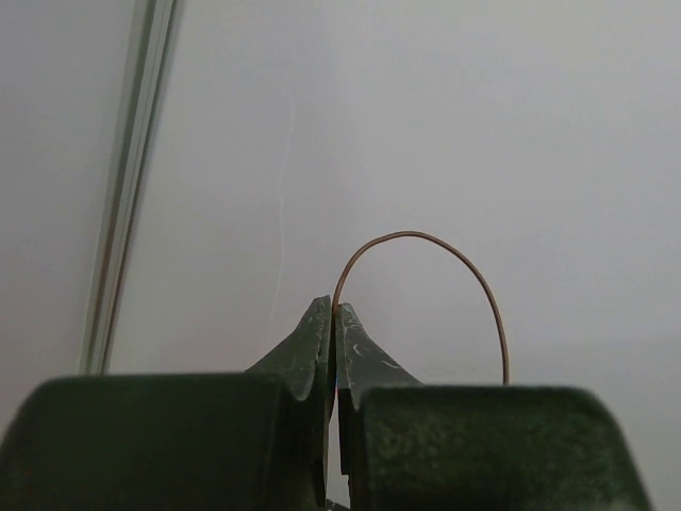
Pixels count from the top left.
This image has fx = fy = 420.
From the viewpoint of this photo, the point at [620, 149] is 40 cm away.
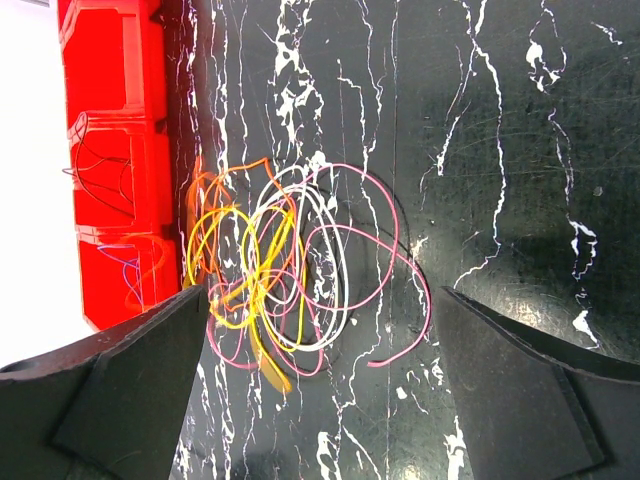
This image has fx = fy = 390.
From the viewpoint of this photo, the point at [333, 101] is 24 cm away.
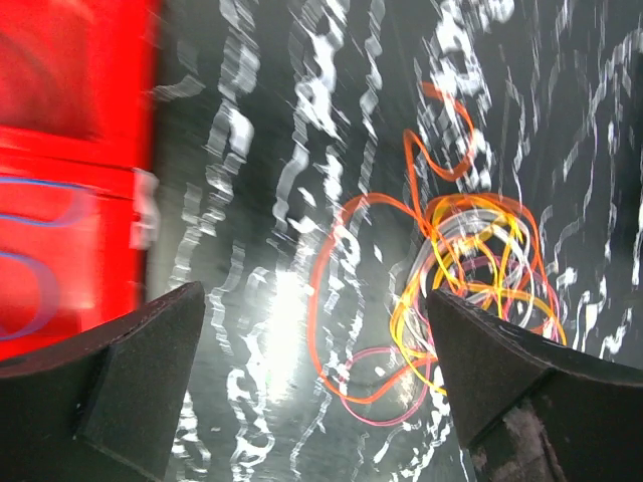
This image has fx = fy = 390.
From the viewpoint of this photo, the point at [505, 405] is 8 cm away.
